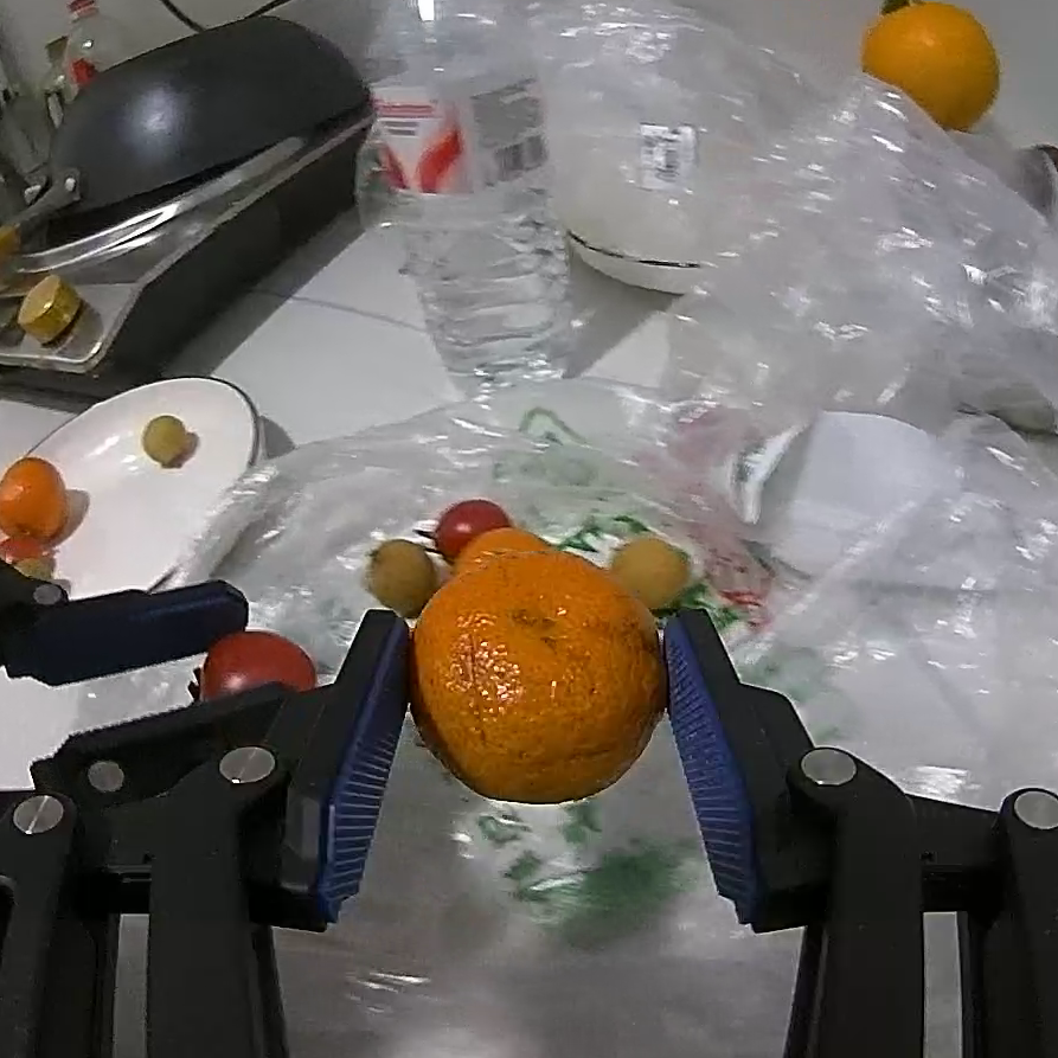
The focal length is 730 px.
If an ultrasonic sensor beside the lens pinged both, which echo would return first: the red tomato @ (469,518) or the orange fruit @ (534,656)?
the orange fruit
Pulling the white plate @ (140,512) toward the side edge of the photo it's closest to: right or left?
left
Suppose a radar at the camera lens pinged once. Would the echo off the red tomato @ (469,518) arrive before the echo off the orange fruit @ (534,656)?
no
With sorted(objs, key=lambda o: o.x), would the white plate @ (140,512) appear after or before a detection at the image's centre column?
before
